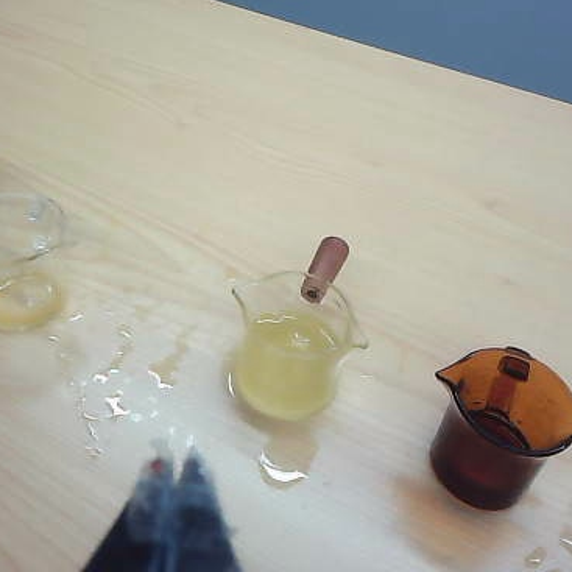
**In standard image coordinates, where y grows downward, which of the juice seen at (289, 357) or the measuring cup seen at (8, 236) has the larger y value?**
the juice

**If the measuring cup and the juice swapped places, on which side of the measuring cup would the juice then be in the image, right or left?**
left

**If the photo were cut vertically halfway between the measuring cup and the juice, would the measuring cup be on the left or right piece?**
left

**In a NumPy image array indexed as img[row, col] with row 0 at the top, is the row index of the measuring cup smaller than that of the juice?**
yes

